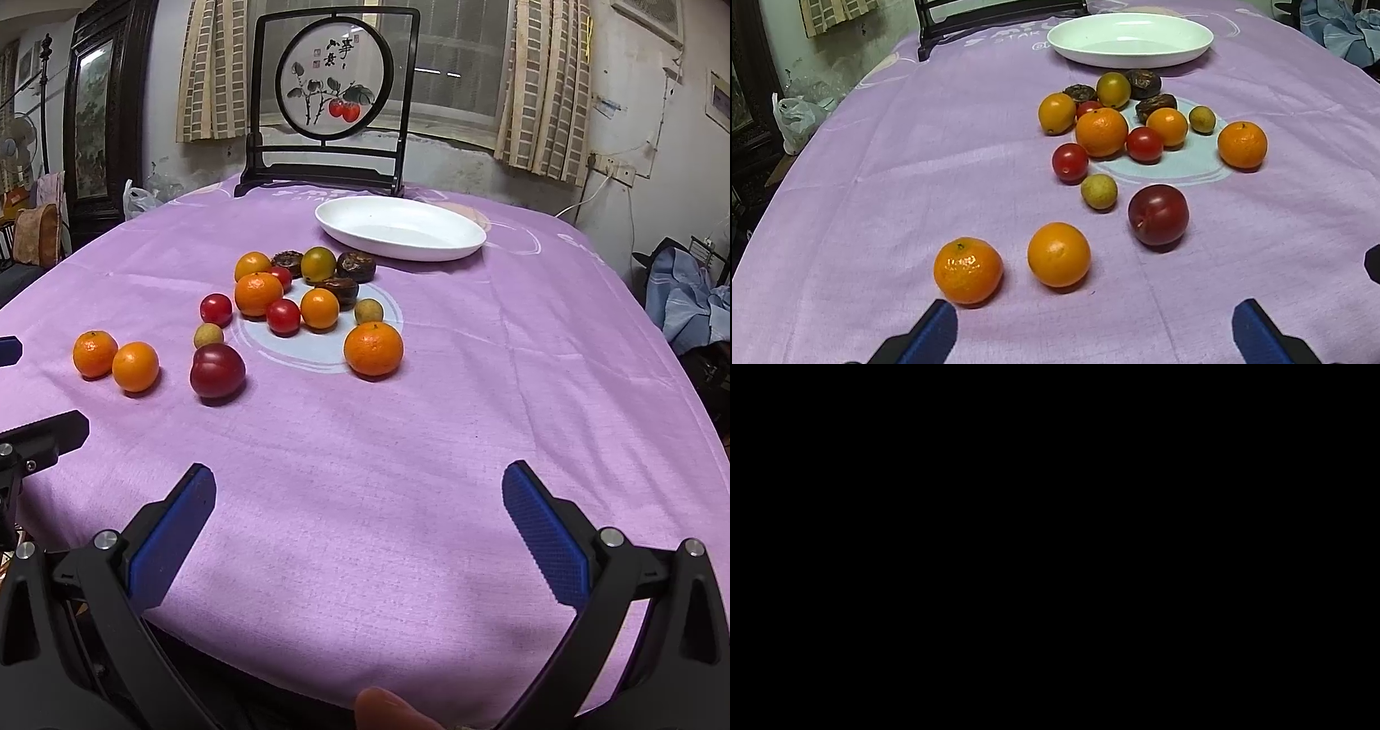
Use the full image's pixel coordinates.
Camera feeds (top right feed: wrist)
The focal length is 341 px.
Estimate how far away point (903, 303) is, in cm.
18.8
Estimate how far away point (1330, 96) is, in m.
0.352
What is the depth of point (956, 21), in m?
0.592
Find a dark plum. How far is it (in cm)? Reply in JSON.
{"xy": [1158, 215], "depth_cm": 19.8}
